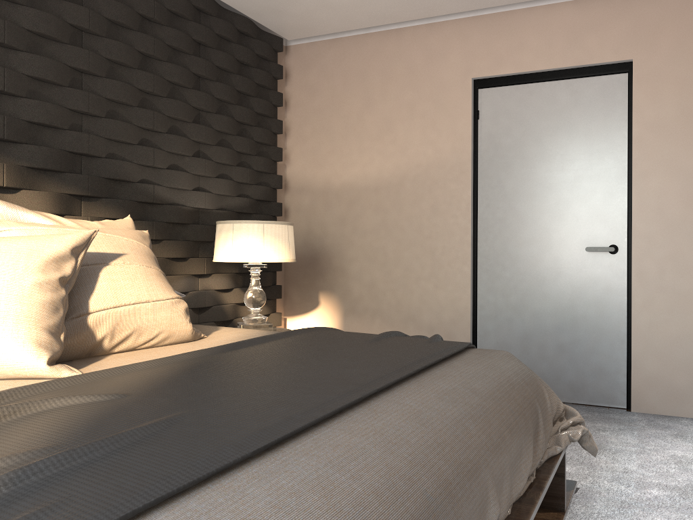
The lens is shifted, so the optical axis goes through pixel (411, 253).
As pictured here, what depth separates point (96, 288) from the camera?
5.73 feet

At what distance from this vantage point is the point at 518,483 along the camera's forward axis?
155cm

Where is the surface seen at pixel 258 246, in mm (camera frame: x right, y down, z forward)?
(-831, -40, 3231)

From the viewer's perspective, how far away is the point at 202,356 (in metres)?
1.65

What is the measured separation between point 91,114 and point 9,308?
5.82 feet

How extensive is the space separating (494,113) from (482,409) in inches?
109

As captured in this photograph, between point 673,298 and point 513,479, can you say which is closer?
point 513,479

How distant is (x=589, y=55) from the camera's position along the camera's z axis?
3.64 m

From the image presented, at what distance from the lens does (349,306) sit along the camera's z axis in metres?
4.29

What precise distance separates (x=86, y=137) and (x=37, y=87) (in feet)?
0.95

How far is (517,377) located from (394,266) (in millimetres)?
2271

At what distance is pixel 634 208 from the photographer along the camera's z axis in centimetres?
353

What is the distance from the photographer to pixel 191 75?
351 centimetres

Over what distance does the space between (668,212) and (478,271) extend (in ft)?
3.99

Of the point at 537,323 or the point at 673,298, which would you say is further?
the point at 537,323

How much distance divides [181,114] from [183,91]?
0.53 feet

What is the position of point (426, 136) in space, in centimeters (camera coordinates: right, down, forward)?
(10, -80, 406)

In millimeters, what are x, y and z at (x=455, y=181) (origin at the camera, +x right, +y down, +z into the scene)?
(289, -483, 3976)

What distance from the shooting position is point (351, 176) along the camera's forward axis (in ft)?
14.1

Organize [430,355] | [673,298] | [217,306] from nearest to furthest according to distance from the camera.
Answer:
[430,355] < [673,298] < [217,306]

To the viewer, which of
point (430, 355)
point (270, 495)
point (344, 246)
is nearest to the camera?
point (270, 495)

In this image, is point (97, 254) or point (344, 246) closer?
point (97, 254)

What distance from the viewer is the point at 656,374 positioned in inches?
137
